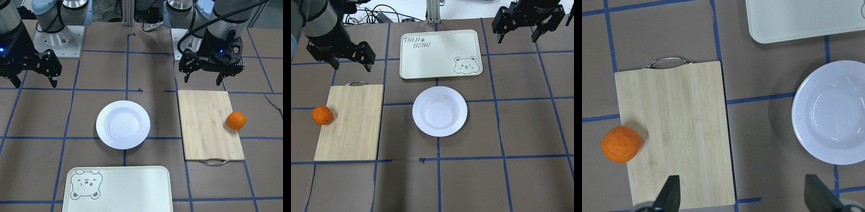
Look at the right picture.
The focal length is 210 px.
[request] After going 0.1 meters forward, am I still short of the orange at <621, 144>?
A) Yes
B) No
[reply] A)
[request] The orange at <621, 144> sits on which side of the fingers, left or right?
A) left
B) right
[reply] A)
